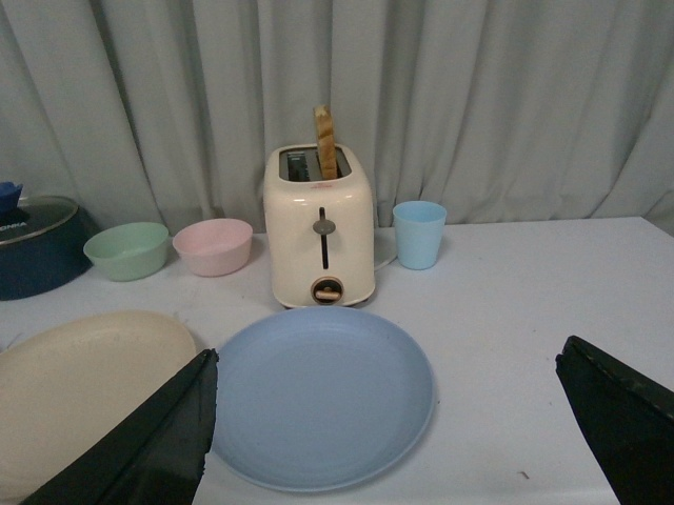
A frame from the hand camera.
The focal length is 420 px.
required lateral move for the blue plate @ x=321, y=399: left
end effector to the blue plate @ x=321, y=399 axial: 8.3 inches
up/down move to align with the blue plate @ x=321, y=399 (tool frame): down by 10.1 inches
